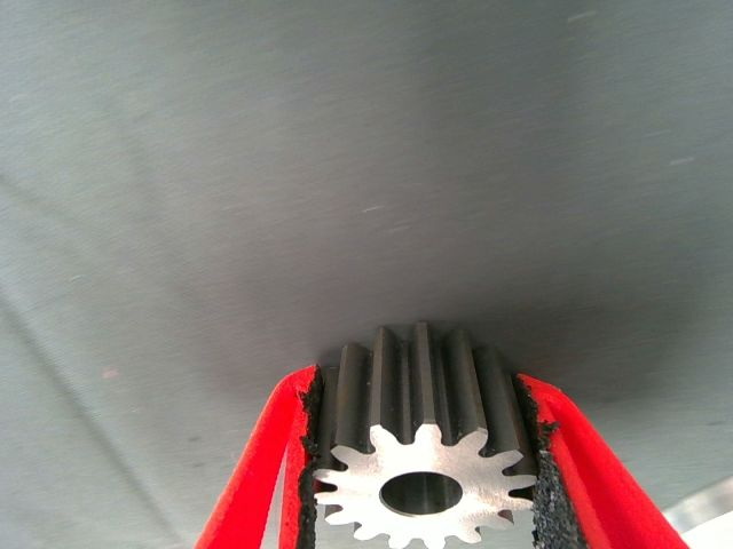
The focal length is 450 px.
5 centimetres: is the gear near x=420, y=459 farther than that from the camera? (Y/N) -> Y
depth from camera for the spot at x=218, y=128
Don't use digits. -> seven centimetres
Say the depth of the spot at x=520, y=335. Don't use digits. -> nine centimetres
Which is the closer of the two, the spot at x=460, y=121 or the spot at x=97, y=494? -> the spot at x=460, y=121
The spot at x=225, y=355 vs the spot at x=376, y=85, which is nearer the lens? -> the spot at x=376, y=85
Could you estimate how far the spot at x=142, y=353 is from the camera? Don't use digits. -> ten centimetres
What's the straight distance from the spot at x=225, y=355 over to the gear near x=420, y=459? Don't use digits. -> five centimetres
